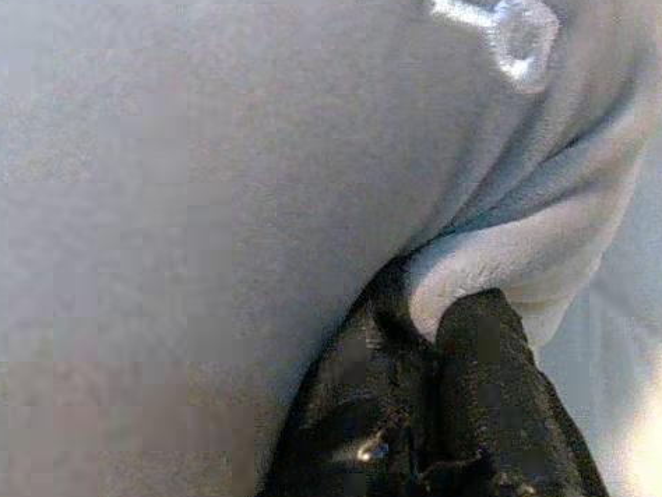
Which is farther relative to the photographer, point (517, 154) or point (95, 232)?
point (517, 154)

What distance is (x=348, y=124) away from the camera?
6.7cm

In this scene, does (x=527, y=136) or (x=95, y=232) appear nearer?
(x=95, y=232)

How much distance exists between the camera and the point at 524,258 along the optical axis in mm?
86

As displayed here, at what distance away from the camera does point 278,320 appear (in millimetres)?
67

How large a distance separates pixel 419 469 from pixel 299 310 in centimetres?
2.3

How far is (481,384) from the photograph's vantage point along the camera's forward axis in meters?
0.07

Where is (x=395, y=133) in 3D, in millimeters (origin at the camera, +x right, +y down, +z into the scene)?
(8, -14, 70)

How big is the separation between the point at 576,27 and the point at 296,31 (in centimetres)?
4.0

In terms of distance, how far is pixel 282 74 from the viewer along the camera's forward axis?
64 mm

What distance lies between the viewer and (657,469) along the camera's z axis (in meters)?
0.16

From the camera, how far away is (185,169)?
0.203 ft

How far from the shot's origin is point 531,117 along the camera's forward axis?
3.13 inches

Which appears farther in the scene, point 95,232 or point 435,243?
point 435,243

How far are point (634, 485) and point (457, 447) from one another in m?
0.14

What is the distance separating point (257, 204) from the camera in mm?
64

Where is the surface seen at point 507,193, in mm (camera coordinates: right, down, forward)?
(27, -8, 86)

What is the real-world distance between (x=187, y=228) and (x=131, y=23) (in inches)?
0.93

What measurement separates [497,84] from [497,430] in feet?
0.15

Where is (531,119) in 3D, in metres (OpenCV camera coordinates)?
(0.029, -0.019, 0.080)
